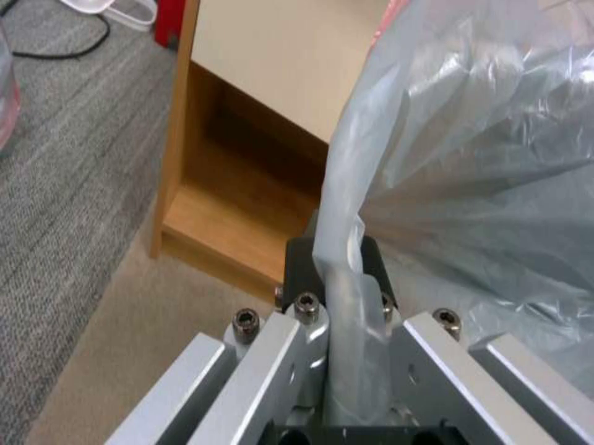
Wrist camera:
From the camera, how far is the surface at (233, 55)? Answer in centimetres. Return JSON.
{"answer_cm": 30.6}

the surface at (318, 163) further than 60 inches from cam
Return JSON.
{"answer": false}

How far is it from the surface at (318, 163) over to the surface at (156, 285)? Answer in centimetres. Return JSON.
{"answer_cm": 40.9}

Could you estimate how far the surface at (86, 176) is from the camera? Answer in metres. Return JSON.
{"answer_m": 0.509}

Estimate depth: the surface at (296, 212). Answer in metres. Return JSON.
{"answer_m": 0.591}

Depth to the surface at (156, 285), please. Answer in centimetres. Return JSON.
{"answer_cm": 46.7}

